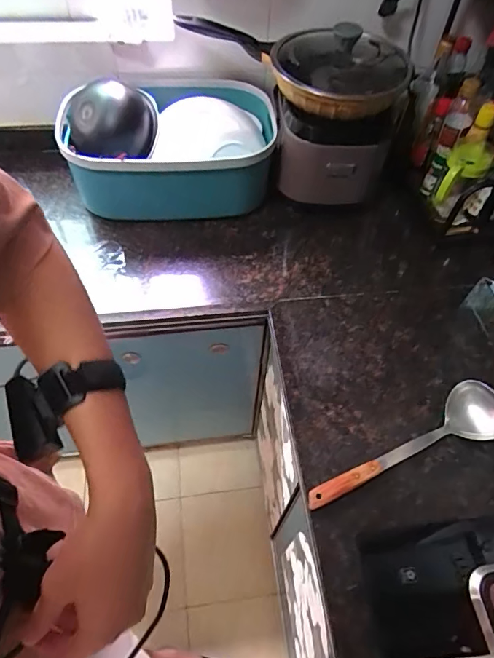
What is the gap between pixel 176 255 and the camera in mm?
875

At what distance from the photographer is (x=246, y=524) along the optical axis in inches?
52.35

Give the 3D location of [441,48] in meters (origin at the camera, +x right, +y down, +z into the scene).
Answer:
(0.414, -0.599, 0.925)

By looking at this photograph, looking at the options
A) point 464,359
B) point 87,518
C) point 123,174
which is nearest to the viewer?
point 87,518

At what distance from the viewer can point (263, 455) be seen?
4.419ft

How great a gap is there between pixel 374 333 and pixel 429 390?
0.134 m

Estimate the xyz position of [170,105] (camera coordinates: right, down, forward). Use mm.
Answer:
(-153, -451, 871)

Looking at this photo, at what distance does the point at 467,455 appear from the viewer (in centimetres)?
66.3

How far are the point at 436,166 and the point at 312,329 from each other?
45.7 centimetres

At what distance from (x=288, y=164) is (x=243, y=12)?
27.1cm

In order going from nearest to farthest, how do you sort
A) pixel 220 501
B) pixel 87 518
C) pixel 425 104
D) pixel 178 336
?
pixel 87 518 < pixel 425 104 < pixel 220 501 < pixel 178 336

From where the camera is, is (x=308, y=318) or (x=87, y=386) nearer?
(x=87, y=386)

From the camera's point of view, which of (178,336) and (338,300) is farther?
(178,336)

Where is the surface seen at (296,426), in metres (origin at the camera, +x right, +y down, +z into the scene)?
(0.077, 0.153, 0.682)

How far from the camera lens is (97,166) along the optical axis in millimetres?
807

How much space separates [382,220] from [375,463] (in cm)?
71.3

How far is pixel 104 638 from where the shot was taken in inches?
12.89

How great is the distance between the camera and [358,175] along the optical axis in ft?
2.803

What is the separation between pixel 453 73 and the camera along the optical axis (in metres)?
0.997

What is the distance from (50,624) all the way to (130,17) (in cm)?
127.5

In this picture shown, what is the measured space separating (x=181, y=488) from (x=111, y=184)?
92.9 cm

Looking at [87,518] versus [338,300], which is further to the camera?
[338,300]

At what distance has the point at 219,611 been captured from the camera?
1193mm
